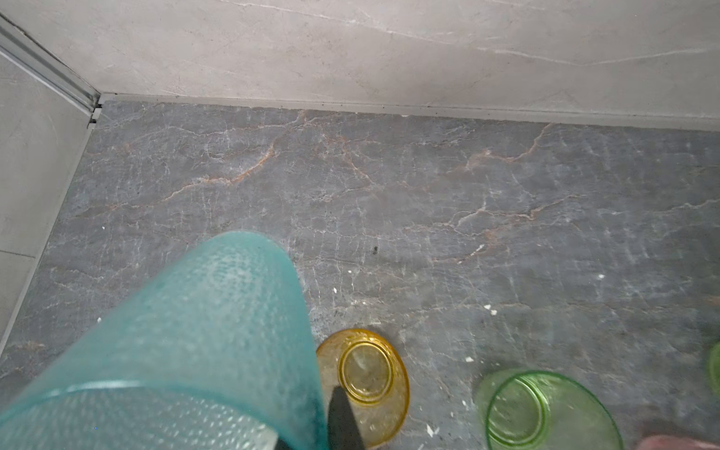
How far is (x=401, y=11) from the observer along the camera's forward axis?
0.314 meters

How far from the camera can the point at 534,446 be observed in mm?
312

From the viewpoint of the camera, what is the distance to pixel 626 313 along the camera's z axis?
13.23 inches

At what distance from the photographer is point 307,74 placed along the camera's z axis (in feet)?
1.351

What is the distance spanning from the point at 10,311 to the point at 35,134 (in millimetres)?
286

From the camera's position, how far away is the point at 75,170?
1.533ft

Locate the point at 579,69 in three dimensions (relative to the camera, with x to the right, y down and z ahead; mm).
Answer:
(222, -150, 351)

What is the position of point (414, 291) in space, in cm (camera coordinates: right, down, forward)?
(5.8, 6.9, 36.0)

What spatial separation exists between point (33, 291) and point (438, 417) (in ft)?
1.904

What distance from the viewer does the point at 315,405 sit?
7.7 cm

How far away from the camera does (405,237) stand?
1.235 feet

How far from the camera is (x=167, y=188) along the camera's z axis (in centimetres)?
43.4

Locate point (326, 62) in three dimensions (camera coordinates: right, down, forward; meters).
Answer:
(-0.044, -0.190, 0.388)

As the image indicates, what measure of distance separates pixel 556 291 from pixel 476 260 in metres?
0.079

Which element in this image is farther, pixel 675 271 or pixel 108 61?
pixel 108 61

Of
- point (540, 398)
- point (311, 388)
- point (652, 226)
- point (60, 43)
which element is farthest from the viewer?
point (60, 43)

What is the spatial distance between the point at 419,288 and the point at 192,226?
0.309 m

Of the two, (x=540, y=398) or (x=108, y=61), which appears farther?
(x=108, y=61)

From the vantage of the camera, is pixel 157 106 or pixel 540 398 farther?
pixel 157 106

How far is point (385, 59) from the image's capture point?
14.57 inches

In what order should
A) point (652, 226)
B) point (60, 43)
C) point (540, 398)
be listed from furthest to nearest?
point (60, 43) → point (652, 226) → point (540, 398)

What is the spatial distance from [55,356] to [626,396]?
0.661m

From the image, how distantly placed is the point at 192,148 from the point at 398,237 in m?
0.329
